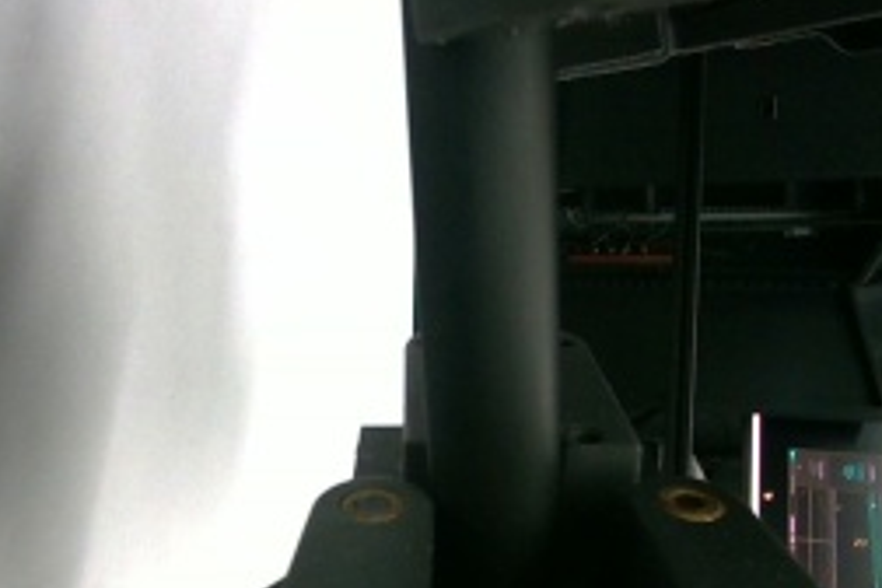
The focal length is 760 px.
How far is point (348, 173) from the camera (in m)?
0.24
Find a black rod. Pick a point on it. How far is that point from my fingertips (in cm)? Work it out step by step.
Where the fingertips would meet: at (485, 386), depth ~ 11.2 cm
Black rod: at (481, 78), depth ~ 5.9 cm
Ahead = object depth - fingertip depth = 5.9 - 11.2 = -5.3 cm
Right of the fingertips ~ -0.4 cm
Down from the fingertips ~ -2.7 cm
Total distance = sqrt(ahead**2 + right**2 + down**2) = sqrt((-5.3)**2 + (-0.4)**2 + (-2.7)**2) = 6.0 cm
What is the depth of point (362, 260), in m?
0.25
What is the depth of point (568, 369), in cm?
9.1
